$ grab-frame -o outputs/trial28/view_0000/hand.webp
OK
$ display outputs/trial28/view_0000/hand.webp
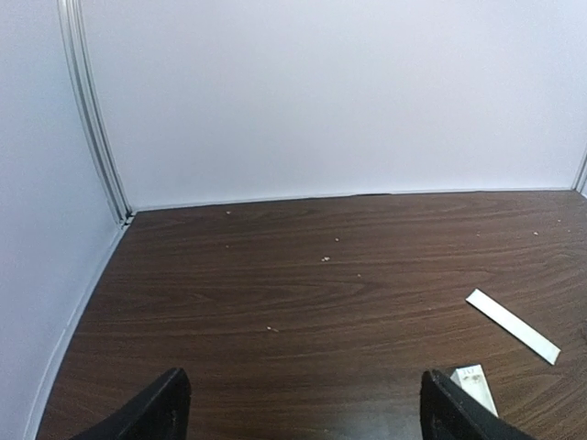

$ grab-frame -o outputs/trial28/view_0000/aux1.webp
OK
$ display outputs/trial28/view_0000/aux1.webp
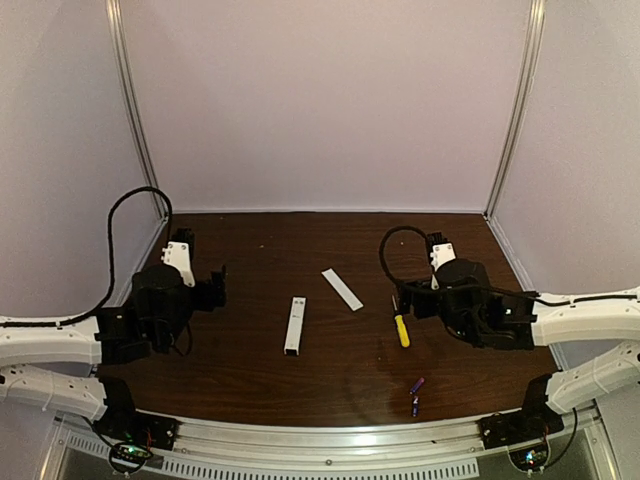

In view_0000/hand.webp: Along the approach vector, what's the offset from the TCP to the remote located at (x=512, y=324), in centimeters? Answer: Close to 18.3 cm.
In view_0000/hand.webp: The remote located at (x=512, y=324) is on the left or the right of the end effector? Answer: Going by the photo, right.
